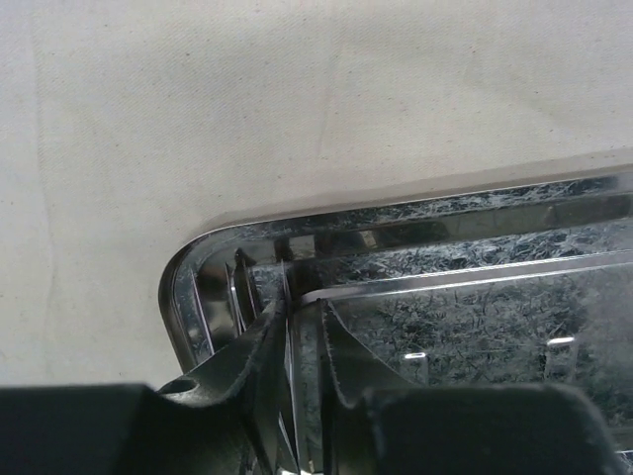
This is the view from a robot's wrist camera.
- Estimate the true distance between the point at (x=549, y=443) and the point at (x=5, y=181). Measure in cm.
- 17.1 cm
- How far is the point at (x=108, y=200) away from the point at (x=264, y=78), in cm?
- Roughly 7.1 cm in a straight line.
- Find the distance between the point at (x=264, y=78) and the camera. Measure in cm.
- 11.9 cm or so.
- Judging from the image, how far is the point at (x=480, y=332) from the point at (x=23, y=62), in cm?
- Close to 18.5 cm.
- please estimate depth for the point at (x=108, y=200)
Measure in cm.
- About 13.7 cm from the camera.
